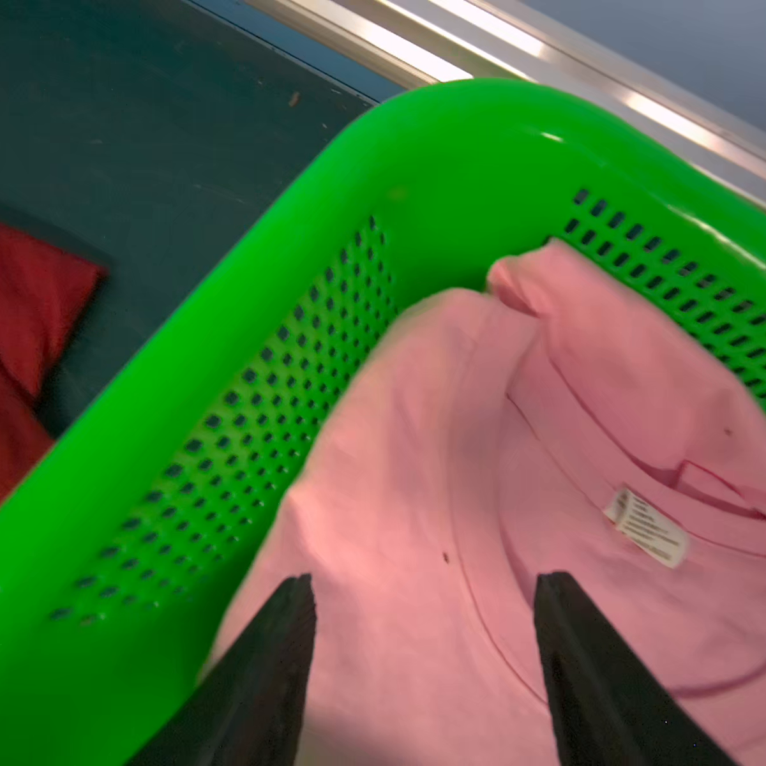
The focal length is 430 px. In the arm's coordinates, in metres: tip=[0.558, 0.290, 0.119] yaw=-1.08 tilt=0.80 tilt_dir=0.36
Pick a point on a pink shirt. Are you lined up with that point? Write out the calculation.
Pink shirt: pixel (468, 498)
Going straight down, the gripper lands at: (388, 580)
Gap right in the picture ≈ 0.031 m
Gap up in the picture ≈ 0.029 m
Picture right, in the arm's axes = (cos(yaw), sin(yaw)) = (cos(-1.08), sin(-1.08)) = (0.471, -0.882)
Picture up, in the arm's axes = (-sin(yaw), cos(yaw)) = (0.882, 0.471)
Move = gap right × picture right + gap up × picture up = 0.031 × (0.471, -0.882) + 0.029 × (0.882, 0.471) = (0.040, -0.014) m
Target = tip + move = (0.558, 0.290) + (0.040, -0.014) = (0.598, 0.276) m
Length of the move = √(0.040² + (-0.014)²) = 0.042 m
Lined up (within 0.02 m)? 0.042 ≥ 0.02, so no
